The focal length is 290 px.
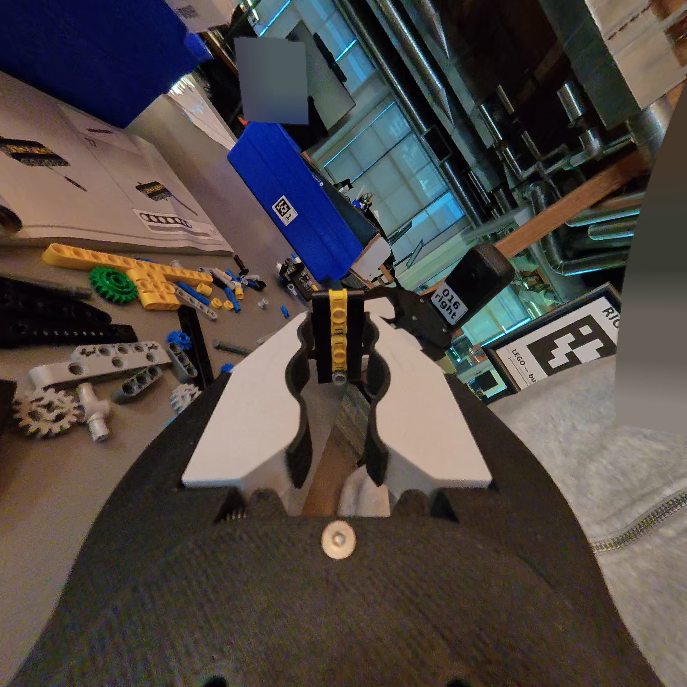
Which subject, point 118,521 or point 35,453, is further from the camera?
point 35,453

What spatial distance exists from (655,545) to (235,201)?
52.0cm

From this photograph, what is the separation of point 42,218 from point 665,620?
0.356 meters

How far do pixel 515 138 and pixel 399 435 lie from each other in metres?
5.019

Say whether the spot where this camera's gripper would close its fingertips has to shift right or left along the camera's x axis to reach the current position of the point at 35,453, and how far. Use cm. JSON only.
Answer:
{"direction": "left", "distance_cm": 10.3}

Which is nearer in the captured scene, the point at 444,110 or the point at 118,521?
the point at 118,521

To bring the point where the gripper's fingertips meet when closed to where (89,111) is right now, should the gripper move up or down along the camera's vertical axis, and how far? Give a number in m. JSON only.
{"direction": "up", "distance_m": 0.169}

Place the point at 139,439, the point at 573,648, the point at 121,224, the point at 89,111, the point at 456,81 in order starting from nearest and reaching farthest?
the point at 573,648, the point at 139,439, the point at 121,224, the point at 89,111, the point at 456,81

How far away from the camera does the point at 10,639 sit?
73 millimetres

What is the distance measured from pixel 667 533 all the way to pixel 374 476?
0.678ft

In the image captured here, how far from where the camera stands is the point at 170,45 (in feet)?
0.706

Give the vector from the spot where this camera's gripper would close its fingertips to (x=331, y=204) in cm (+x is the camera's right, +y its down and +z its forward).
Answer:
(-1.9, -21.6, 32.5)

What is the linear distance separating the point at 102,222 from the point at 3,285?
79 millimetres

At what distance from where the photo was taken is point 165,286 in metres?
0.184

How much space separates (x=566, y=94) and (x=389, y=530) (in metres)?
3.401

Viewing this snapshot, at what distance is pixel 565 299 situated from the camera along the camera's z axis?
3787mm

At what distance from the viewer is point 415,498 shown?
2.35 inches

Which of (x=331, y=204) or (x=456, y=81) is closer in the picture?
(x=331, y=204)

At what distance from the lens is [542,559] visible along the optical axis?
51 millimetres

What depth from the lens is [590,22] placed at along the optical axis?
5.875 feet

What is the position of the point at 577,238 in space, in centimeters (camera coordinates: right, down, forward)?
(266.1, -119.9, 328.0)

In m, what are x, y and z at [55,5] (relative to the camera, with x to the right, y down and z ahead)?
(-0.165, -0.193, 0.165)

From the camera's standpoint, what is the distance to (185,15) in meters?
0.210

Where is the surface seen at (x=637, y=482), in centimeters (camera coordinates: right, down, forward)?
(20.0, 9.5, 19.6)

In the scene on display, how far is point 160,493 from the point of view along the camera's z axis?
6.1 centimetres

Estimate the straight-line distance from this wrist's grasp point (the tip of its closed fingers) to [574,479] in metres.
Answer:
0.224

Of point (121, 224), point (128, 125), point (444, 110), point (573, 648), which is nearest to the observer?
point (573, 648)
